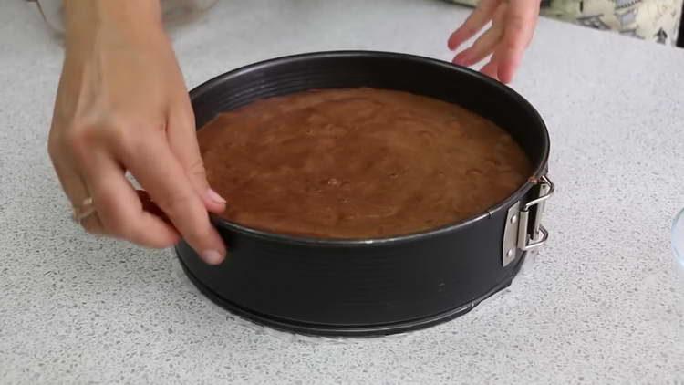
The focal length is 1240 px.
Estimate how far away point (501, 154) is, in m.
0.891
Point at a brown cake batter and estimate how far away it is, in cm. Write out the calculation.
Position in the image: (357, 162)
Edge pixels: (206, 162), (529, 165)
Size in pixels = √((529 - 206)² + (165 - 162)²) = 323 px
Real size ≈ 22.9 cm
Distance = focal length · real size / size in pixels = 1240 · 22.9 / 323 = 87.9 cm
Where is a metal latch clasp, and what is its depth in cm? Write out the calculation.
Position in the image: (522, 224)
Edge pixels: (504, 266), (549, 180)
Size in pixels = √((549 - 504)² + (266 - 180)²) = 97 px
Real size ≈ 6.4 cm
Distance = focal length · real size / size in pixels = 1240 · 6.4 / 97 = 81.8 cm
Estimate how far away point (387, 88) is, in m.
0.985
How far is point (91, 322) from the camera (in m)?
0.823
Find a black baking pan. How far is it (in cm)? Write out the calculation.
Position in the image: (384, 262)
Edge pixels: (187, 273), (545, 158)
Size in pixels = √((545 - 187)² + (273 - 158)²) = 376 px
Real size ≈ 24.2 cm
Distance = focal length · real size / size in pixels = 1240 · 24.2 / 376 = 79.8 cm
